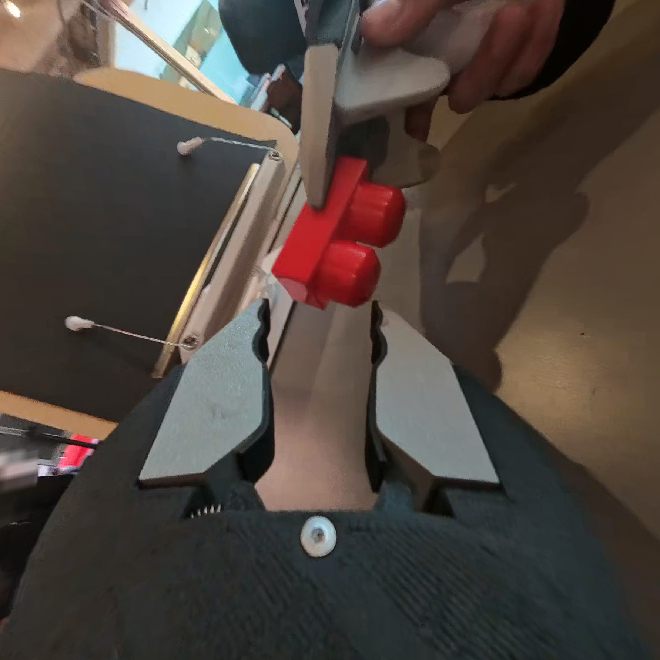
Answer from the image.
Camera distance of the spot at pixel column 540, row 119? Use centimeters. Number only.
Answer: 17.6
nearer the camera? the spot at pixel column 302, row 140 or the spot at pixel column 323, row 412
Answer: spot at pixel column 302, row 140
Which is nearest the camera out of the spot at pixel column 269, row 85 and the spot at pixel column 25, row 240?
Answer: spot at pixel column 25, row 240
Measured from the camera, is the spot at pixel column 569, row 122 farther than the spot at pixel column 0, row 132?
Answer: no
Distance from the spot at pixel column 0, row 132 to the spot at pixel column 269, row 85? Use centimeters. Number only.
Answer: 268.1
